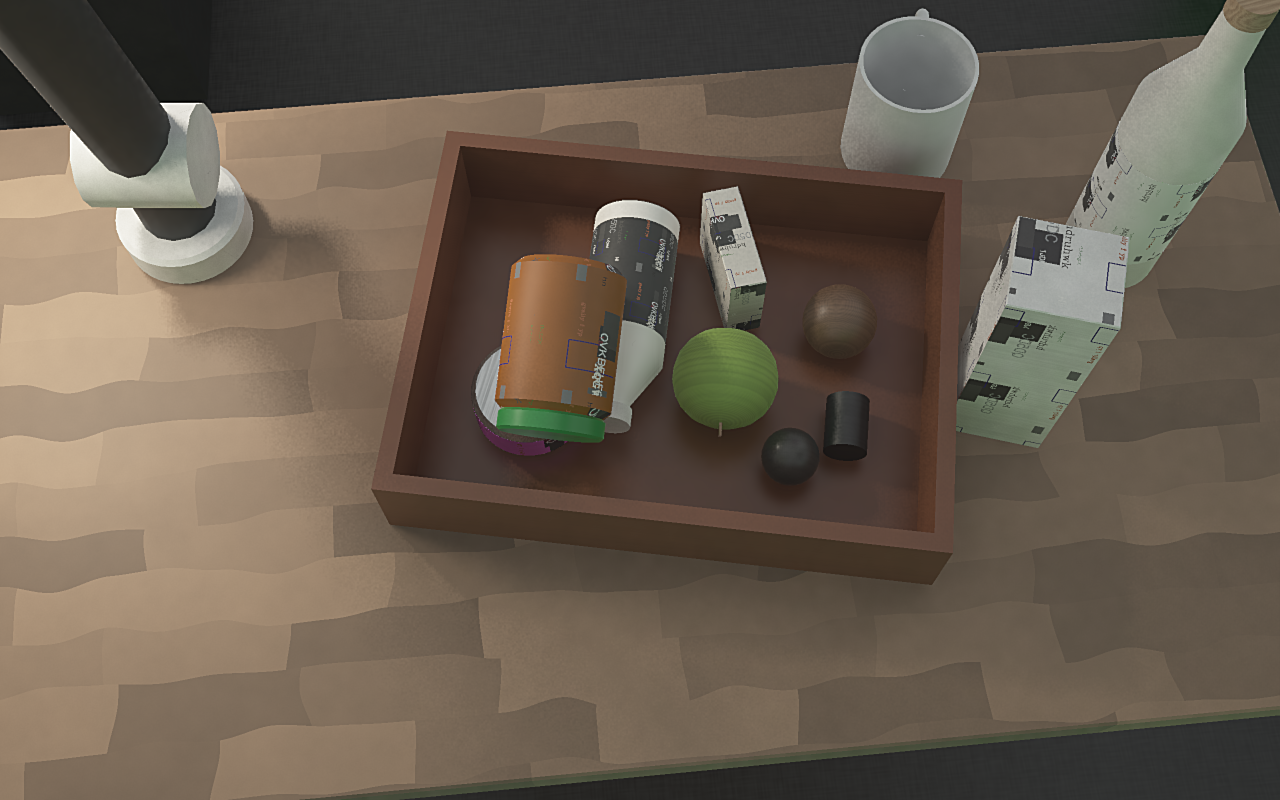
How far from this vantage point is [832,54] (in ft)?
7.29

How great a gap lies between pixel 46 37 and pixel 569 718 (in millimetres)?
551

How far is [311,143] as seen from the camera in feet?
3.78

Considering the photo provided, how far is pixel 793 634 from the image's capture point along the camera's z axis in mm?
976

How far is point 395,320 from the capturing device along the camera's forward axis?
1082mm

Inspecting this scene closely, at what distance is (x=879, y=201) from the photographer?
106.2 centimetres

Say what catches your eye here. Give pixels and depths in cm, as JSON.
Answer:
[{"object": "box", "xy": [1039, 329], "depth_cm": 87.7}, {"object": "jar", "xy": [560, 348], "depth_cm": 92.2}]

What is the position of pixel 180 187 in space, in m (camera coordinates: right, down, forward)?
(-0.333, -0.154, 0.991)

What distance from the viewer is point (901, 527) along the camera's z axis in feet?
3.30

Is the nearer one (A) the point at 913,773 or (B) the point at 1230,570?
(B) the point at 1230,570

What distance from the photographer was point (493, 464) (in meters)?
1.03

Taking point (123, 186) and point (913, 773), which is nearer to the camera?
point (123, 186)

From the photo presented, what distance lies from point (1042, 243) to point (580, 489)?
37.4cm

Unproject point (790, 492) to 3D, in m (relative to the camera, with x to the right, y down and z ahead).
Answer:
(0.112, 0.069, 1.018)

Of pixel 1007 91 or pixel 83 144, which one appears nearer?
pixel 83 144

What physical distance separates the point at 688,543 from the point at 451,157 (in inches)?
13.83

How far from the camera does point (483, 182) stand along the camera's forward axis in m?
1.10

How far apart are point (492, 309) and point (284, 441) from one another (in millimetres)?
190
